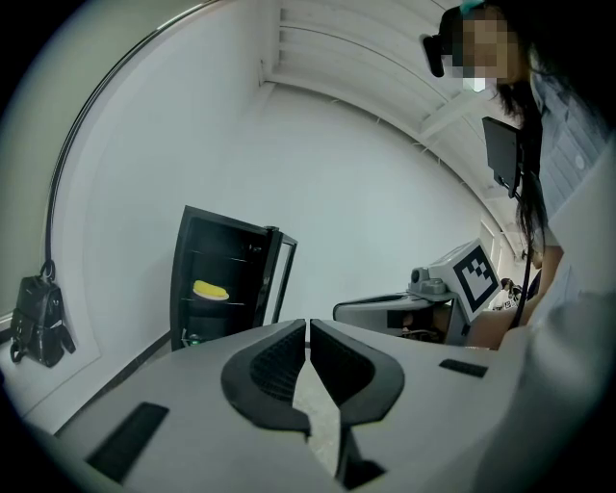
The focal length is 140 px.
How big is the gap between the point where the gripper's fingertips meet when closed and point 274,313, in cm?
104.0

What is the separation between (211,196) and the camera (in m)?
1.133

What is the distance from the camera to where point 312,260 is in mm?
1301

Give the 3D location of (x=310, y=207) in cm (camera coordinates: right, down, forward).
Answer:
(0.4, -34.7, 130.7)

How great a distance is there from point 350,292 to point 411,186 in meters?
1.479

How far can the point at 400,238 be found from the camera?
146.6cm

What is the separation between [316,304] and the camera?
1309 mm

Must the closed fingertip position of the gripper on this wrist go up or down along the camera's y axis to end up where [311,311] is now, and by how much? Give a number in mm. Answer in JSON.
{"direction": "down", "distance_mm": 576}

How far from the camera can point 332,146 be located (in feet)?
4.426

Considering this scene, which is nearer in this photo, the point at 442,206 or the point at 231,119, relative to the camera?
the point at 231,119

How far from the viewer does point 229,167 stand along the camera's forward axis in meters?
1.159

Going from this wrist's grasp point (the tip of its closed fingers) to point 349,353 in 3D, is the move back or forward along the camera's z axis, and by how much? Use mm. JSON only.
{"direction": "back", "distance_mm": 48}

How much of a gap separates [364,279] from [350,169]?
1136mm

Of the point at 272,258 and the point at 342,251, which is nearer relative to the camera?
the point at 272,258

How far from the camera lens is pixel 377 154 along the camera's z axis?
144.3cm

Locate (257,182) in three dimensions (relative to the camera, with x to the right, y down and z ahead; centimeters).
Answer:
(-47.9, -57.3, 122.3)

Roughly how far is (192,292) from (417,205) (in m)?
2.238

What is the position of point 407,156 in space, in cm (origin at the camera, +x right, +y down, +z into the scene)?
(128.6, -117.2, 152.8)

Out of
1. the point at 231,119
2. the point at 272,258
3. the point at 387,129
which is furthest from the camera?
the point at 387,129

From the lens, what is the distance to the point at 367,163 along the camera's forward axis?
1.415 m

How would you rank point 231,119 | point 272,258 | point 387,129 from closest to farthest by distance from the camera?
point 272,258, point 231,119, point 387,129

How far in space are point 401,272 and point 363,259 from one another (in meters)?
0.539

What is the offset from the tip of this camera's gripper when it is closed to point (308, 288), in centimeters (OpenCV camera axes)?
(-2.2, 34.3, 118.5)

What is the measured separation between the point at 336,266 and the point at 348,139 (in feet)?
4.585

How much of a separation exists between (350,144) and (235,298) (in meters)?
1.796

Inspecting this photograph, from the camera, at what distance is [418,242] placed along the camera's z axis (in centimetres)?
151.6
